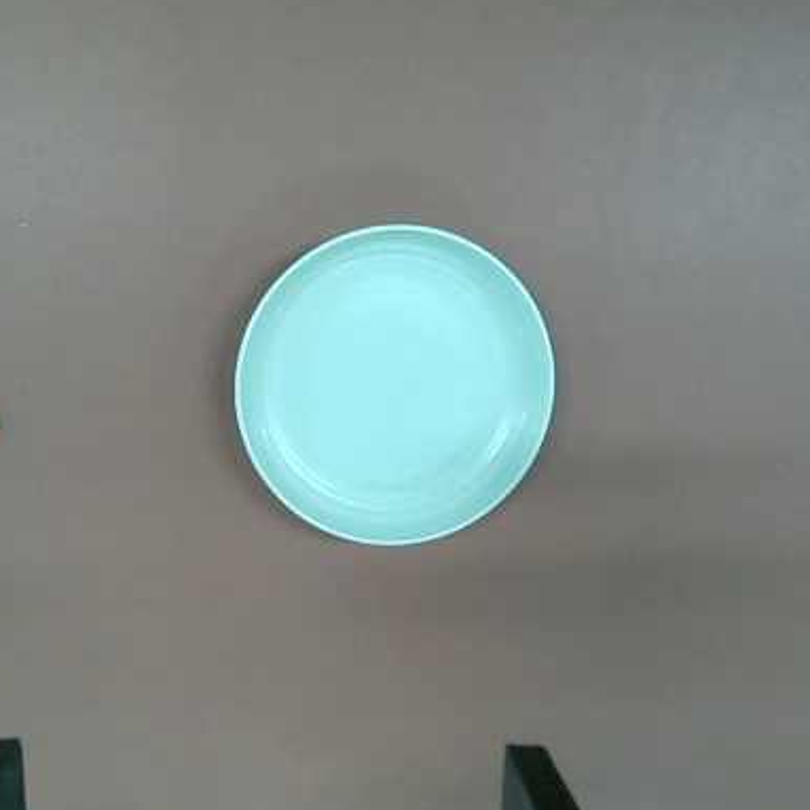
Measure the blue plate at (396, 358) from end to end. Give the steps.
Physical size ≈ 19.7 cm
Edges: (253, 456), (538, 313)
Size in pixels = sqrt((538 - 253)^2 + (456 - 313)^2) = 319 px
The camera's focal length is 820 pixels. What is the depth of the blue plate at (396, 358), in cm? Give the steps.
Depth = focal length * physical size / size in pixels = 820 * 19.7 / 319 = 50.6 cm
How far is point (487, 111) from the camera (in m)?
0.496
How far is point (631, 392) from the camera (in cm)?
54.0
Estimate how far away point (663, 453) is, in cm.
55.1
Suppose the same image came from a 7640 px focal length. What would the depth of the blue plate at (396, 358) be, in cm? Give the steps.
Depth = focal length * physical size / size in pixels = 7640 * 19.7 / 319 = 471.8 cm
